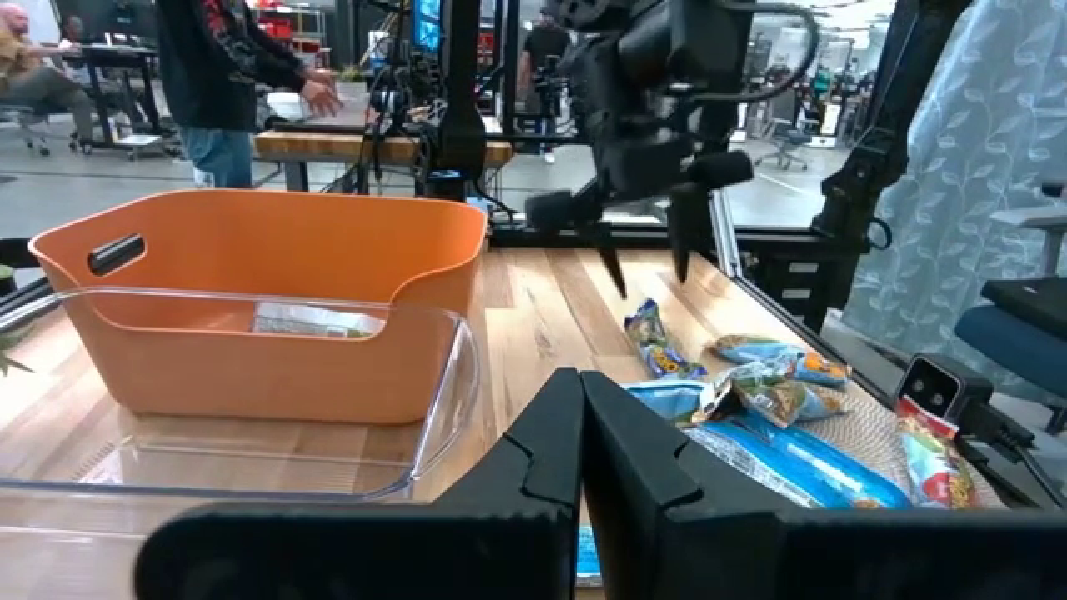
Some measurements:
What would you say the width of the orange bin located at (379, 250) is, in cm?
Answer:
24.0 cm or so.
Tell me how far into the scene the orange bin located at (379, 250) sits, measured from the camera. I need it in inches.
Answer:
20.1 in or so.
